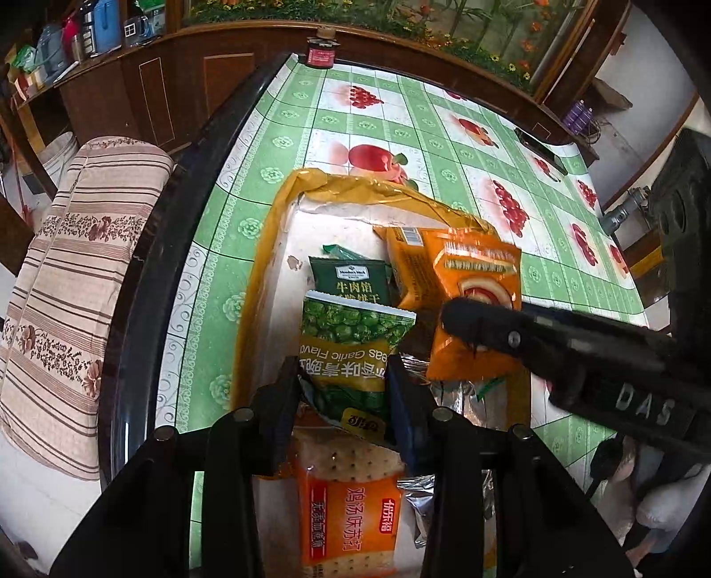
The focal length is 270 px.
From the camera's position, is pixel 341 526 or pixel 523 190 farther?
pixel 523 190

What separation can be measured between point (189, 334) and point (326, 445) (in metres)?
0.11

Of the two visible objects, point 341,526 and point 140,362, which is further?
point 140,362

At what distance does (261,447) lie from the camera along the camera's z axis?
0.224ft

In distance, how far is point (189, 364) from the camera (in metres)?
0.15

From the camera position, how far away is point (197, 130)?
1063 mm

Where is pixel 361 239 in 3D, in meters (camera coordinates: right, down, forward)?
(0.016, -0.042, 0.221)

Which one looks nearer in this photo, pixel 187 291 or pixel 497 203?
pixel 187 291

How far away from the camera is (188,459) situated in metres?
0.06

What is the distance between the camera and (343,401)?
10.5cm

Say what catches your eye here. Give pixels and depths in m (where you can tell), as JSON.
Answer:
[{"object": "orange cracker pack", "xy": [349, 511], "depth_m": 0.109}, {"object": "orange snack bag", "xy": [478, 285], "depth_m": 0.125}, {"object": "yellow-rimmed tray", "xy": [262, 249], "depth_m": 0.148}, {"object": "dark green packet", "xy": [349, 280], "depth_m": 0.170}, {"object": "small red-labelled jar", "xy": [321, 47]}, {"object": "green pea packet", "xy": [351, 338], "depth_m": 0.116}]

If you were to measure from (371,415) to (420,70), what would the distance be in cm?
136.1

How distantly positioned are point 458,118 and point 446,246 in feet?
1.42

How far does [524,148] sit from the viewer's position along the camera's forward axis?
43.5cm

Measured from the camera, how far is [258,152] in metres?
0.25

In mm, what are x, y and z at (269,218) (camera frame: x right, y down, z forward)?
(-44, -45, 159)

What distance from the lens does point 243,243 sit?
199 millimetres

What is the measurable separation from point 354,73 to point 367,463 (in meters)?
0.58
